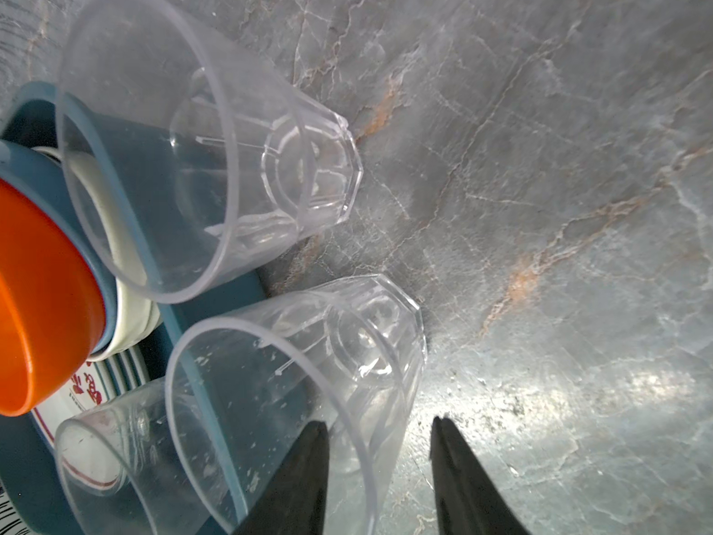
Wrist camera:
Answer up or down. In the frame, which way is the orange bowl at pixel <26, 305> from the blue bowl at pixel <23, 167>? down
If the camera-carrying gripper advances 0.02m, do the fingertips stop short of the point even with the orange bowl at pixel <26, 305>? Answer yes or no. yes
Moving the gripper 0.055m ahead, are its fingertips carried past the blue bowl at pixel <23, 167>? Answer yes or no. no
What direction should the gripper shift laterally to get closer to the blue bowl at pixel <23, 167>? left
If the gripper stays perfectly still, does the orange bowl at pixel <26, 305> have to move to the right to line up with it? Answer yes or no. yes
